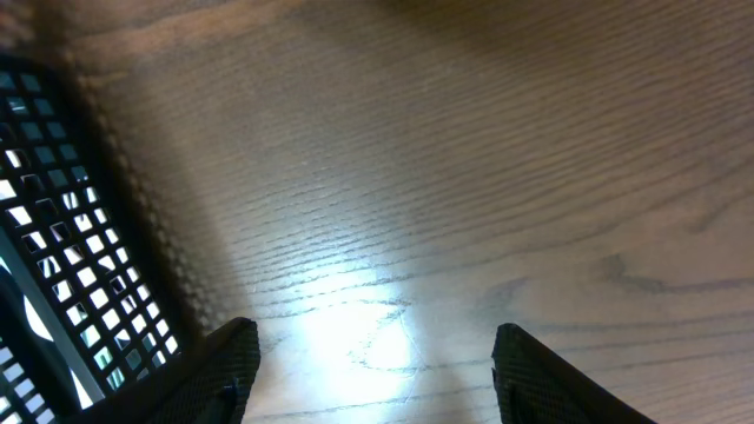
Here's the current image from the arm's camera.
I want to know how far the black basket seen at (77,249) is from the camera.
Approximately 18.4 cm.
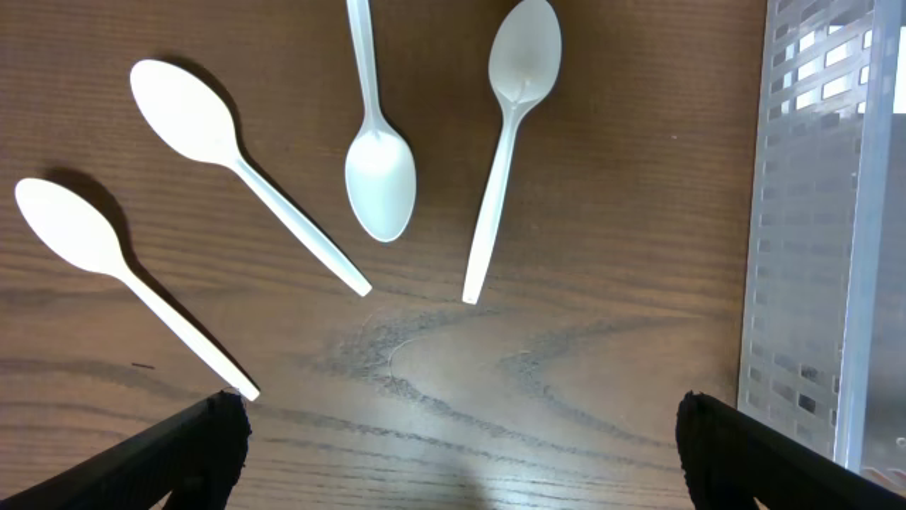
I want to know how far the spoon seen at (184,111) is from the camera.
Approximately 24.5 cm.
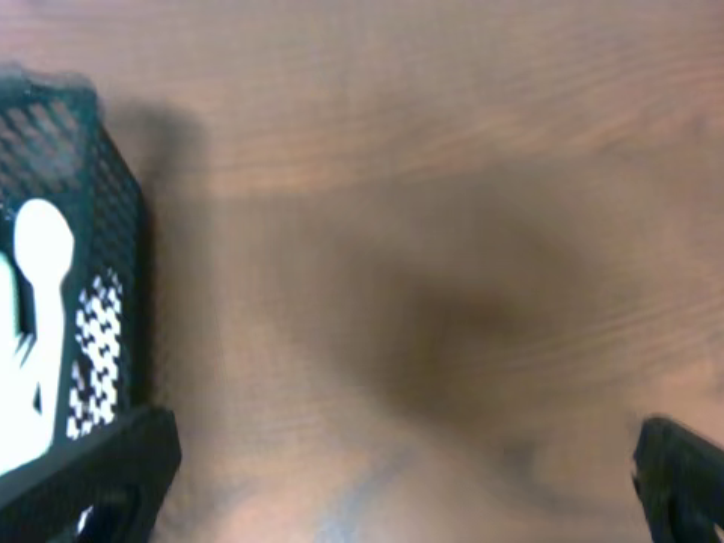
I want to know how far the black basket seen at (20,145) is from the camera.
Approximately 29.0 cm.
